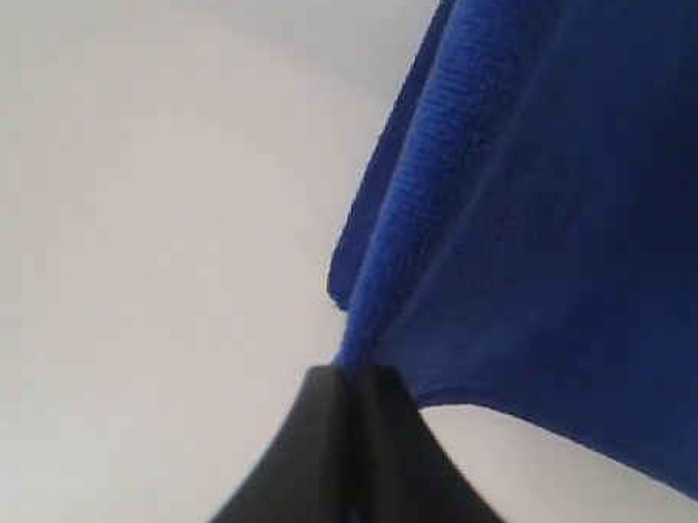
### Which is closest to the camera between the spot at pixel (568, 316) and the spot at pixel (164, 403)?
the spot at pixel (568, 316)

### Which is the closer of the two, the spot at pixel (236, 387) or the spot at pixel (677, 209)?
the spot at pixel (677, 209)

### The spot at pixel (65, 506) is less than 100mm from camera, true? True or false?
false

